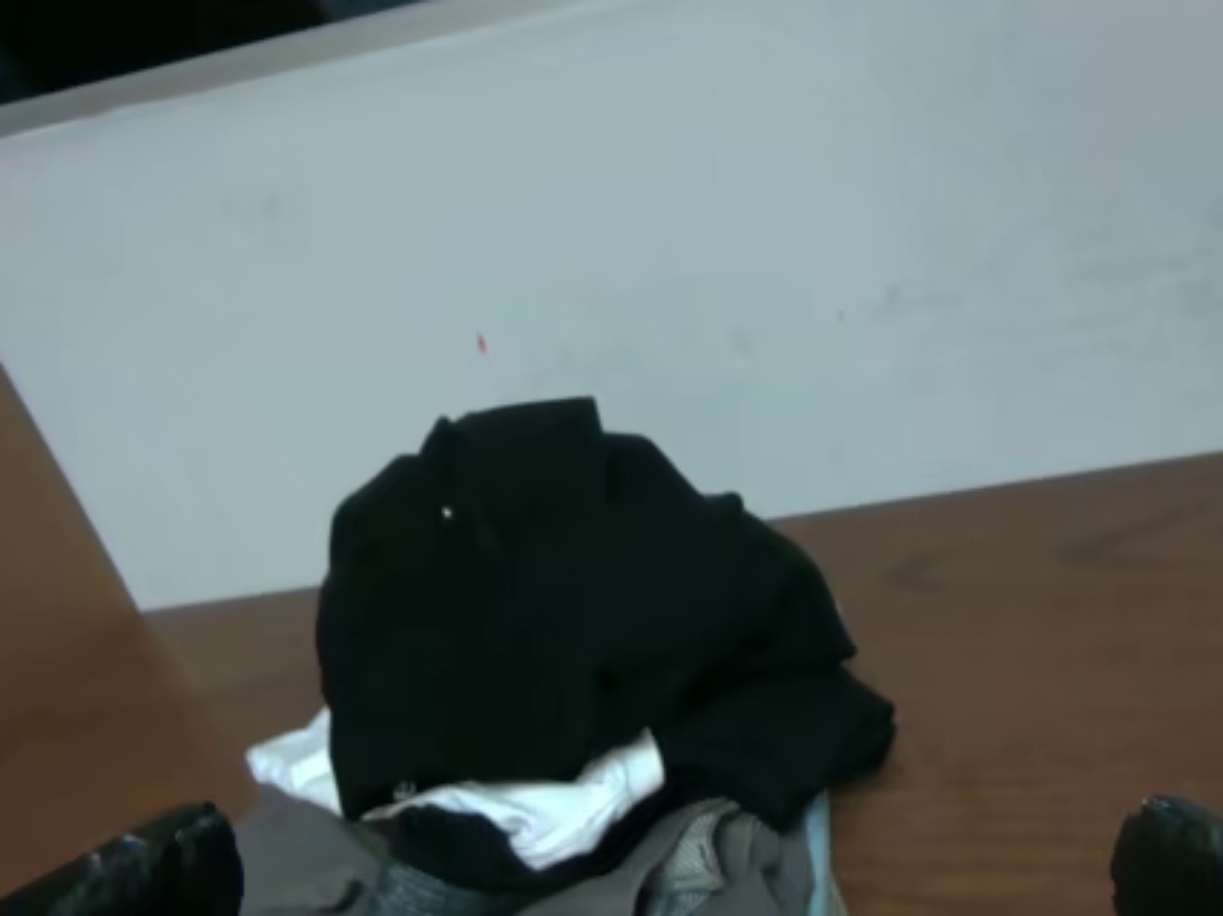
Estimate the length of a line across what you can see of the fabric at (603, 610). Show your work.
Actual size ≈ 21.9 cm
Edges: (320, 603), (840, 617)
Size in pixels = √((840 - 320)² + (617 - 603)²) = 520 px
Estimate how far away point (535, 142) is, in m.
0.582
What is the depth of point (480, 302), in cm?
62.9
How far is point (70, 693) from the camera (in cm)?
66.8
